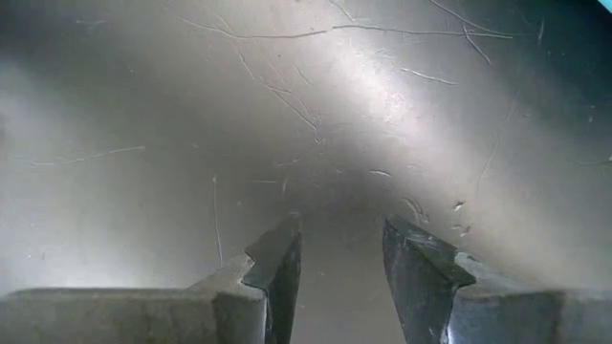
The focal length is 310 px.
**How far away does the spot at (517, 207) sit from the point where this was shot?**
~6.3 inches.

**What's the depth to the spot at (202, 127)?**
~7.2 inches.

**is the spot at (394, 24) further away than 20 inches from cam**
No.

**If you measured straight from the spot at (202, 127) to the spot at (394, 24) with a ruler, what would you get?**
~4.9 inches.

**In this image, is the spot at (406, 101) over 4 inches away from the camera?**
Yes.

